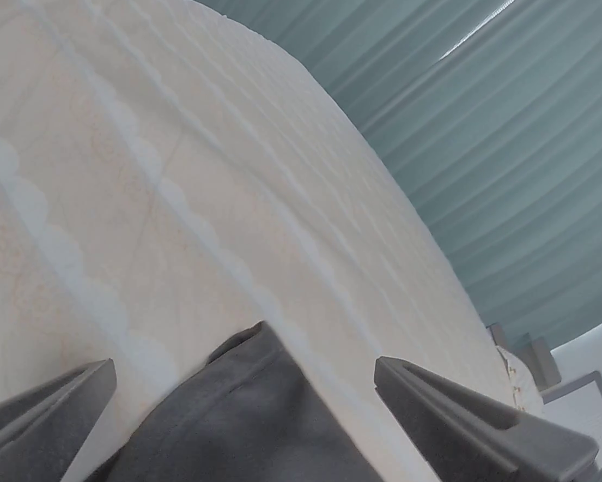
1. pixel (112,333) further from lens than pixel (490,239)
(yes/no)
No
2. Pixel (389,304) or pixel (357,308), farther from camera? Tell me briefly.
Of the two, pixel (389,304) and pixel (357,308), the farther is pixel (389,304).
3. Work out how far pixel (42,79) is from the camera's viewpoint. Tell me briefly.
From the lens, pixel (42,79) is about 10.7cm away.
4. For the log: distance between pixel (40,187) and pixel (135,425)? Tell me briefly.
Taking depth into account, pixel (40,187) and pixel (135,425) are 10.7cm apart.
5. How far would I have to move to get from pixel (389,304) to pixel (490,239) in a straight line? Tell me briefly.
Pixel (490,239) lies at a distance from pixel (389,304) of about 128.3cm.
6. Find the depth of pixel (40,187). Tell me briefly.
In this image, the depth of pixel (40,187) is roughly 8.9cm.
